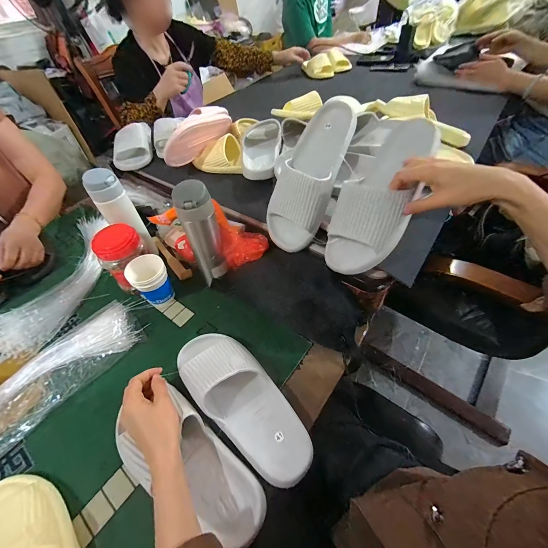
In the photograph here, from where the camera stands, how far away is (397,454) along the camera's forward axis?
18.92 inches

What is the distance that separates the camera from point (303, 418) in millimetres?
413

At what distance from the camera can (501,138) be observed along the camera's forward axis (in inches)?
43.57

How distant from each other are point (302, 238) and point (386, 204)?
6.21 inches

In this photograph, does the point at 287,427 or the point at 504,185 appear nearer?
the point at 504,185

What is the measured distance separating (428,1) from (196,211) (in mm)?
1966

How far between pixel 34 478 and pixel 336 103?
76.5 cm

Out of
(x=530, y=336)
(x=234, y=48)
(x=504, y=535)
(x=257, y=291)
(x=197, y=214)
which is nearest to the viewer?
(x=504, y=535)

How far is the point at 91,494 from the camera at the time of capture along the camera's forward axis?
0.371 metres

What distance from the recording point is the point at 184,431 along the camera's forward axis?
1.241ft

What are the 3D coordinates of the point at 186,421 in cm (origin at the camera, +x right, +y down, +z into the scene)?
(-12.7, 21.5, 38.1)

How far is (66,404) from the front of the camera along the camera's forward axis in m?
0.445

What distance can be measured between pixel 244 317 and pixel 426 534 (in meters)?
0.390

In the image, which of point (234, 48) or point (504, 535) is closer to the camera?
point (504, 535)

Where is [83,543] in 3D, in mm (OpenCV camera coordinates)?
(-243, 344, 334)

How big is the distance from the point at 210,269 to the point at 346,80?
1320 mm

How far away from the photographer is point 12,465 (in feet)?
1.324

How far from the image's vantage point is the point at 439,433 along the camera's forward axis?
985 millimetres

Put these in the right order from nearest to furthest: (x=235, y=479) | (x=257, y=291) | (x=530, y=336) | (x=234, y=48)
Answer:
(x=235, y=479)
(x=257, y=291)
(x=530, y=336)
(x=234, y=48)

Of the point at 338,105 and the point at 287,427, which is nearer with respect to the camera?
the point at 287,427

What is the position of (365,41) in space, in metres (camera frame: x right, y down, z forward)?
(0.518, -1.321, 1.489)

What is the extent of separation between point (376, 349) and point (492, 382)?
48.0cm

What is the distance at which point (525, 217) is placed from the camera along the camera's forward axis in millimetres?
319
